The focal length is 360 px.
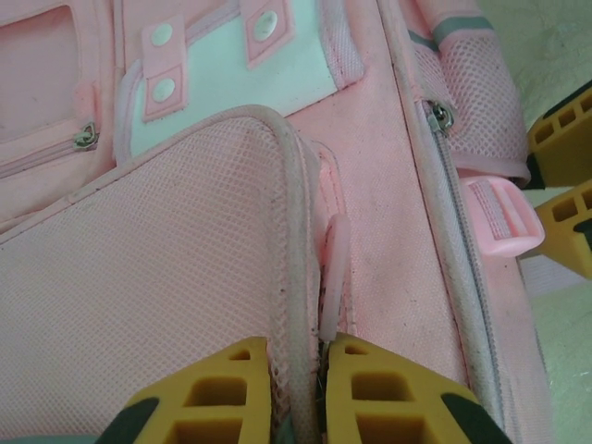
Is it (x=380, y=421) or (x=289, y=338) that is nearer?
(x=380, y=421)

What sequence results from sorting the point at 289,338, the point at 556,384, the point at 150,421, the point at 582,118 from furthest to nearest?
the point at 556,384
the point at 582,118
the point at 289,338
the point at 150,421

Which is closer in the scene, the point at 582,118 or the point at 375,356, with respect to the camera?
the point at 375,356

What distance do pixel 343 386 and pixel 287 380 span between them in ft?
0.050

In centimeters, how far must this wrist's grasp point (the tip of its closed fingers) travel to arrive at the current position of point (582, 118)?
16.5

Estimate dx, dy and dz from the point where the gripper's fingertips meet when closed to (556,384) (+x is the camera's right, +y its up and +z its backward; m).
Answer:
(0.183, -0.079, -0.158)

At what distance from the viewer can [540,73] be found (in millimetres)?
291

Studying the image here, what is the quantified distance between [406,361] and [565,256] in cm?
11.2

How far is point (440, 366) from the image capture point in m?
0.121

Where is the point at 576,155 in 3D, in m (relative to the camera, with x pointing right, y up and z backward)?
(0.135, 0.032, -0.171)

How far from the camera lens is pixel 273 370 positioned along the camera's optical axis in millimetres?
78

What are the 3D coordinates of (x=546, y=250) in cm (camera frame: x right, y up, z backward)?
(10.4, -1.2, -14.8)

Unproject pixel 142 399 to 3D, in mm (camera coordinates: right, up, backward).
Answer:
(-27, -31, -64)

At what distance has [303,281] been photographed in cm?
8.5

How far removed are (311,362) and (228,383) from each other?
0.059 feet

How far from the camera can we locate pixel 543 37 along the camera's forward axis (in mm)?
296

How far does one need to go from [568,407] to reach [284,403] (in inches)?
10.76

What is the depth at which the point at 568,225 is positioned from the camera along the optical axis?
13.7 cm

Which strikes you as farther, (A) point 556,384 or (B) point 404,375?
(A) point 556,384

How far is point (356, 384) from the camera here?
0.070m

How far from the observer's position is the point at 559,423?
0.247m

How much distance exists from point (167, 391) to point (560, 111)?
0.656 feet

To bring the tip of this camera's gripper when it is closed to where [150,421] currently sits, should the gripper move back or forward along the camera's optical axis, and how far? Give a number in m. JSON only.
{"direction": "back", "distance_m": 0.035}

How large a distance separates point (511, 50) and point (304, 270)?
12.33 inches

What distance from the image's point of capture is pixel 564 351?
0.254 metres

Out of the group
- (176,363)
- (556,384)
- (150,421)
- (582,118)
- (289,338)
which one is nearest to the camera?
(150,421)

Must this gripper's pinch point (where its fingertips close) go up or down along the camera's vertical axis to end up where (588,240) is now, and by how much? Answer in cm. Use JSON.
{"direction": "up", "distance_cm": 2.7}
